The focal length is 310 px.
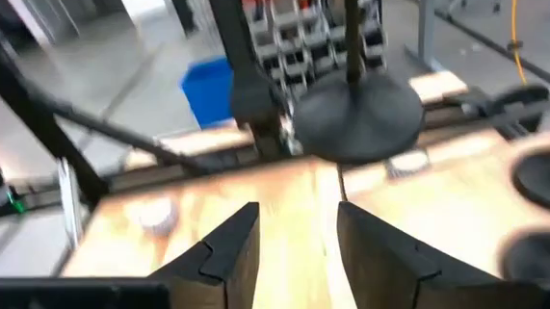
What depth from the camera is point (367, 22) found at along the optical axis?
6.563ft

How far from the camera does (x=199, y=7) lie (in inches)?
95.40

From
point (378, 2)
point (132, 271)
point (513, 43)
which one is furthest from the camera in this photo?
point (378, 2)

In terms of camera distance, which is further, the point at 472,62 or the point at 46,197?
the point at 472,62

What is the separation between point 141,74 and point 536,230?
4211 mm

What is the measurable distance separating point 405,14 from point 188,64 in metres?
2.42

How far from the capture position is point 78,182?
577 millimetres

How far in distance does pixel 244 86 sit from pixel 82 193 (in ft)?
1.28

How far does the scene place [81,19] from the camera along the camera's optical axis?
17.551 ft

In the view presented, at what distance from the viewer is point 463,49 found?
2.48 metres

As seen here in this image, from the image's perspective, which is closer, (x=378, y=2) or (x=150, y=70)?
(x=378, y=2)

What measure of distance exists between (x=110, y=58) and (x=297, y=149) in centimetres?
518.3

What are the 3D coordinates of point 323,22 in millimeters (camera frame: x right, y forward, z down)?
(304, 1994, -836)

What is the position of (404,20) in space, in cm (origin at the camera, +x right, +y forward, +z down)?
(127.8, 312.9, -132.7)

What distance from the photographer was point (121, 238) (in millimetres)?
518

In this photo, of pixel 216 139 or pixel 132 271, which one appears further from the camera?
pixel 216 139

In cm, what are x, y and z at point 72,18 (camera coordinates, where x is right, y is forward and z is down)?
(-347.1, 523.1, -232.8)

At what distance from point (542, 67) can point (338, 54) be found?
1.31 m

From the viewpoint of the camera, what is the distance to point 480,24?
2713 millimetres

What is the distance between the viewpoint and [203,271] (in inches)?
2.34

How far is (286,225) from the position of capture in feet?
1.50

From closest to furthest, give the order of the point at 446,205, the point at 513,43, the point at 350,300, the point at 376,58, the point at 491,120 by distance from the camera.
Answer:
the point at 446,205
the point at 350,300
the point at 491,120
the point at 513,43
the point at 376,58

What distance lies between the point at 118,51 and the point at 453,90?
5408 millimetres
